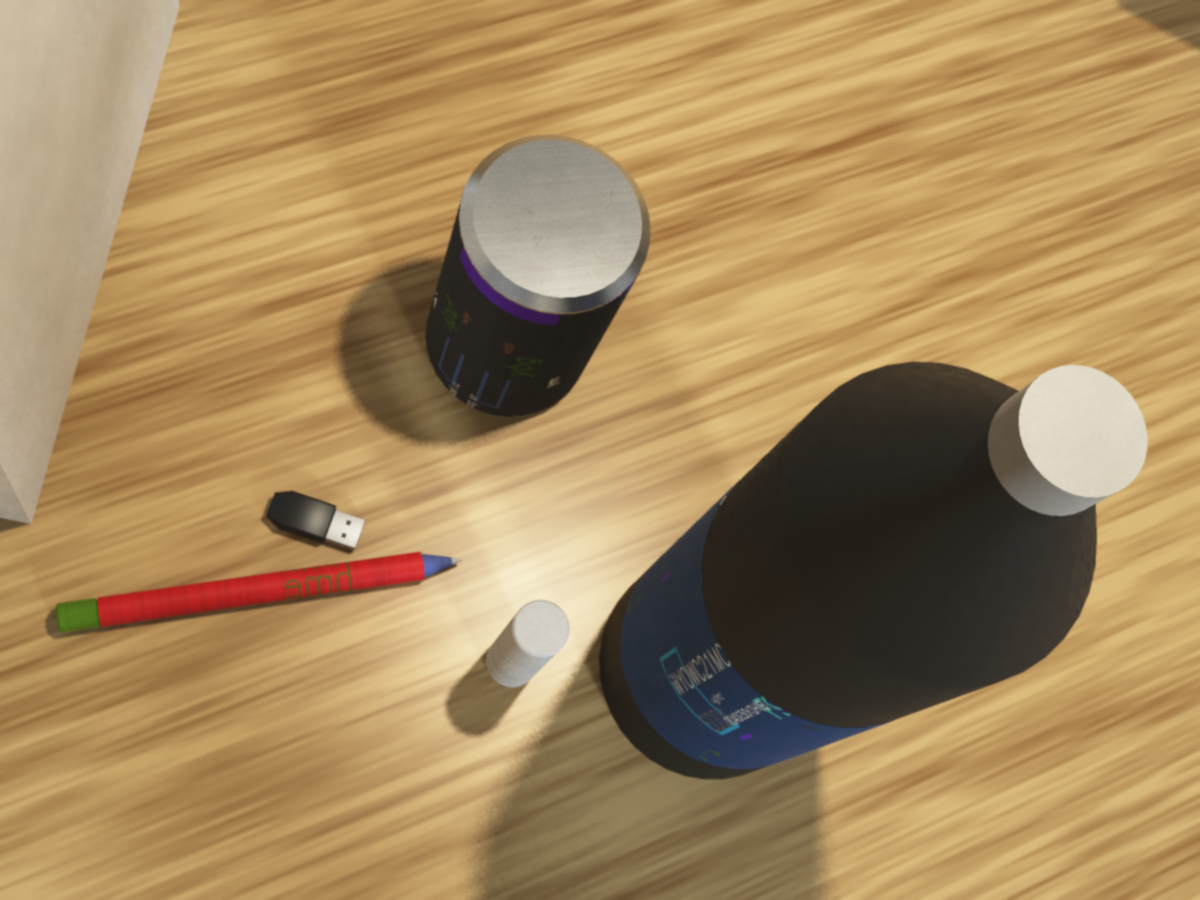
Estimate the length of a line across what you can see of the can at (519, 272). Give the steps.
Real size ~ 6.5 cm
Opposite edges: (446, 252), (622, 301)
Apparent size = sqrt((622 - 446)**2 + (301 - 252)**2) = 183 px
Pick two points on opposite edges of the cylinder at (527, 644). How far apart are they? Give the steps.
Real size ~ 1.9 cm
Opposite edges: (507, 624), (546, 663)
Apparent size = sqrt((546 - 507)**2 + (663 - 624)**2) = 55 px
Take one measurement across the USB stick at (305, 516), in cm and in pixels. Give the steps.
Real size ~ 3.5 cm
Opposite edges: (270, 504), (359, 535)
Apparent size = sqrt((359 - 270)**2 + (535 - 504)**2) = 94 px
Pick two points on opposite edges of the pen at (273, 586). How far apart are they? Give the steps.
Real size ~ 14.9 cm
Opposite edges: (56, 618), (461, 560)
Apparent size = sqrt((461 - 56)**2 + (618 - 560)**2) = 409 px
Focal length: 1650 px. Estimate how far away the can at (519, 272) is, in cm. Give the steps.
Depth = focal length * real size / apparent size = 1650 * 6.5 / 183 = 58.6 cm
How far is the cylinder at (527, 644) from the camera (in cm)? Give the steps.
Depth = focal length * real size / apparent size = 1650 * 1.9 / 55 = 57.0 cm
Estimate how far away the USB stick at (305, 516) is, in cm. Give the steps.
Depth = focal length * real size / apparent size = 1650 * 3.5 / 94 = 61.4 cm
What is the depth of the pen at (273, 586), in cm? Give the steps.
Depth = focal length * real size / apparent size = 1650 * 14.9 / 409 = 60.1 cm
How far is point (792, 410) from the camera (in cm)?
68.7
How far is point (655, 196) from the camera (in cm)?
70.3
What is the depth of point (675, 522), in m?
0.662
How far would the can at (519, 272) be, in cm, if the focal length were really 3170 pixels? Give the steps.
Depth = focal length * real size / apparent size = 3170 * 6.5 / 183 = 112.6 cm
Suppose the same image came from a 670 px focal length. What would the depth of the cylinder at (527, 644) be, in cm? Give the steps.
Depth = focal length * real size / apparent size = 670 * 1.9 / 55 = 23.1 cm
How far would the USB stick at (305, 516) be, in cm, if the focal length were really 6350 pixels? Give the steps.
Depth = focal length * real size / apparent size = 6350 * 3.5 / 94 = 236.4 cm
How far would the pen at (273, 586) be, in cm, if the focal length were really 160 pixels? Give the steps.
Depth = focal length * real size / apparent size = 160 * 14.9 / 409 = 5.8 cm
